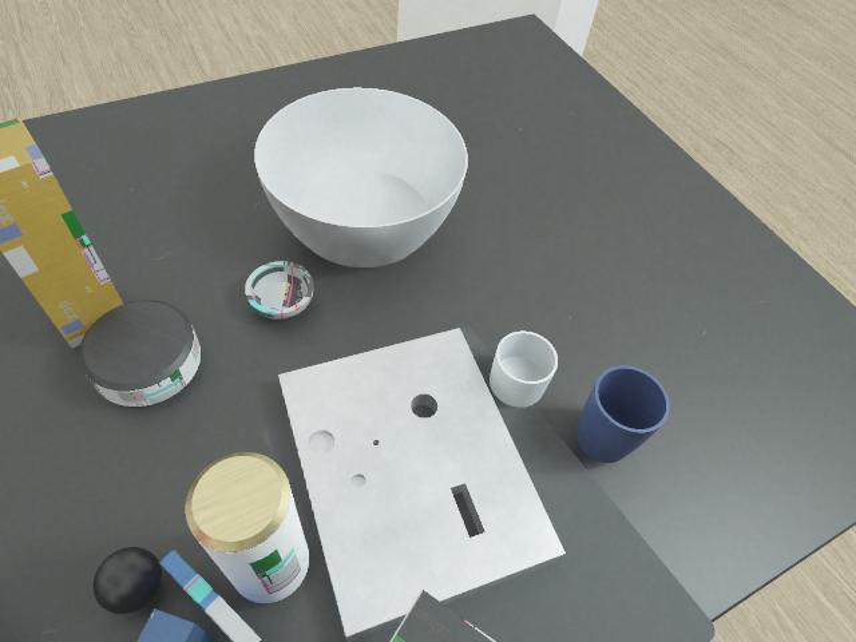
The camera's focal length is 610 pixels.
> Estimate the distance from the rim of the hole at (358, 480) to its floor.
0.6 centimetres
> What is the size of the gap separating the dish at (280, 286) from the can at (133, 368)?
5.1 centimetres
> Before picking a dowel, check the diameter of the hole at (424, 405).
2.2 centimetres
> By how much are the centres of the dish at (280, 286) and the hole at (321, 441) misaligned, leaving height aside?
15.5 centimetres
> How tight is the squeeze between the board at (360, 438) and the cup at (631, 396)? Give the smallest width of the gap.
5.5 centimetres
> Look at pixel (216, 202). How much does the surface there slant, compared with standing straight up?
90°
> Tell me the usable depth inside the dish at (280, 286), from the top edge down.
1.7 centimetres
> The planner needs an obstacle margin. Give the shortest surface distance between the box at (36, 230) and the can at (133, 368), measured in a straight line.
0.6 centimetres
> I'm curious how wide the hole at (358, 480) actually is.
1.1 centimetres
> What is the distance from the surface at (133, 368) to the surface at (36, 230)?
11.7 centimetres
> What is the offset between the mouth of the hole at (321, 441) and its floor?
0.7 centimetres
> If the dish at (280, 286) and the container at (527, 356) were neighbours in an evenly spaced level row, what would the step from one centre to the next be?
22.3 centimetres
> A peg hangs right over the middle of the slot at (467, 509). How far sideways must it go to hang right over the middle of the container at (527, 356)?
12.8 centimetres
